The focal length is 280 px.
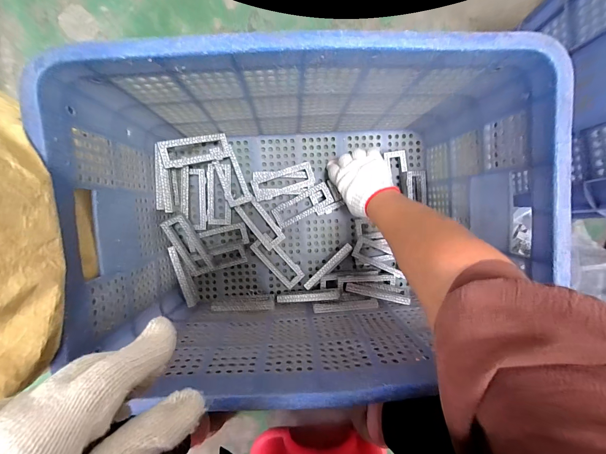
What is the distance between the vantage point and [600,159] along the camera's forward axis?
1.168ft

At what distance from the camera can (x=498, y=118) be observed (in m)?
0.355

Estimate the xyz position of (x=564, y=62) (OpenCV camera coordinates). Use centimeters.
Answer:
(25.0, -15.7, 27.1)

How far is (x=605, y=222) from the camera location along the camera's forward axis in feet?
1.824

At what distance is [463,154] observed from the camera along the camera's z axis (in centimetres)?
43.2

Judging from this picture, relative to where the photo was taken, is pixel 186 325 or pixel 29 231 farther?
pixel 186 325

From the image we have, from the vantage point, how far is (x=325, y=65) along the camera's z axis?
29.9 cm

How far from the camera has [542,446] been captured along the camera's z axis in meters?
0.139

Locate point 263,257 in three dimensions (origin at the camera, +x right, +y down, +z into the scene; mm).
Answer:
(-75, 57, 540)

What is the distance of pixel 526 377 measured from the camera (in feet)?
0.522

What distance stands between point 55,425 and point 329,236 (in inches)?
18.11

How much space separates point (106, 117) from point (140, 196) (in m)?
0.116

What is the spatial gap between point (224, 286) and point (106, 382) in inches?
15.68

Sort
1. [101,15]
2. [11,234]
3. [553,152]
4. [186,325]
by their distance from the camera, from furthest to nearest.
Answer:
[101,15] → [186,325] → [553,152] → [11,234]

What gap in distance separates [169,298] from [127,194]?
203 mm

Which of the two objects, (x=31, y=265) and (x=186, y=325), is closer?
(x=31, y=265)

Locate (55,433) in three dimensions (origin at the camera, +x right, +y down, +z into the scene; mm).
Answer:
(-117, 97, 134)

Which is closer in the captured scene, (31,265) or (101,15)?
(31,265)

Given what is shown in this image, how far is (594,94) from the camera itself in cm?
36.0

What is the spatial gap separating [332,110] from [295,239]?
0.243 m

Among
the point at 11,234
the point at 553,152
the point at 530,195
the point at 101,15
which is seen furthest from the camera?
the point at 101,15

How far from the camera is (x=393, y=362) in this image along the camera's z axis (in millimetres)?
330

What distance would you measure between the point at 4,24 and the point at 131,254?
0.515 meters
